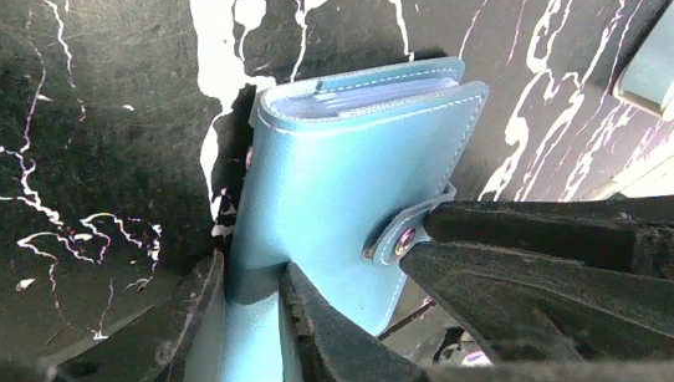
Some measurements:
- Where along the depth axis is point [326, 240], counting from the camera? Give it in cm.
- 14.8 centimetres.
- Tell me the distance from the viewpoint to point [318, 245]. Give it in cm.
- 14.8 centimetres.
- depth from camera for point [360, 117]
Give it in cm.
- 12.5 centimetres.
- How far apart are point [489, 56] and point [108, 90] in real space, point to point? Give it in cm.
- 13.1 centimetres.
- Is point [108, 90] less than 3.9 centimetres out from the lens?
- No.
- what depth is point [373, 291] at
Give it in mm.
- 188 millimetres.
